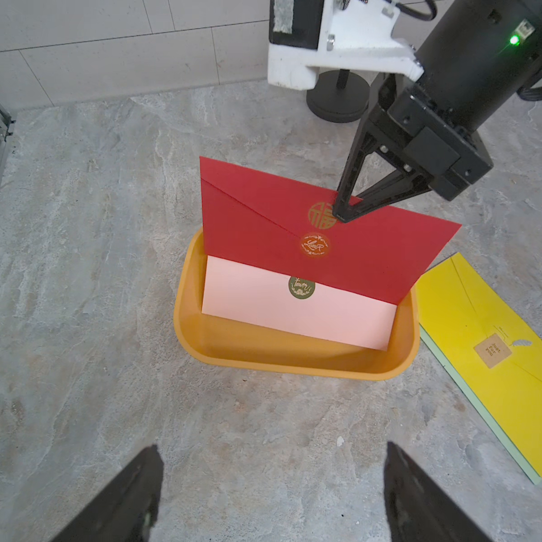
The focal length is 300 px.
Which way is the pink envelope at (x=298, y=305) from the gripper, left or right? right
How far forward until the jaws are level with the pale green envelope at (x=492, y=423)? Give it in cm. approximately 15.6cm
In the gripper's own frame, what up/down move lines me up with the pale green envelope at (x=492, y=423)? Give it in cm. down by 17.7cm
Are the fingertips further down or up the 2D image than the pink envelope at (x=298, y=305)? down
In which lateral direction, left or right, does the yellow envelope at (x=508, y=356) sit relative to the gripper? right
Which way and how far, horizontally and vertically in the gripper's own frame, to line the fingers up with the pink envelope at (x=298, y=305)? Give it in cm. right by 2.7cm and down by 9.0cm
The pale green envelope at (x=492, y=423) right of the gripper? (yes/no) yes
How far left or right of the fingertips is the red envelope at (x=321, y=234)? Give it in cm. right by 4.7cm
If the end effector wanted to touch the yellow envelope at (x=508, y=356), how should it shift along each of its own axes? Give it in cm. right by 26.3cm, down by 13.6cm and forward by 20.6cm
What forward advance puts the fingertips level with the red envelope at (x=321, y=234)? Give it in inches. approximately 9.0in
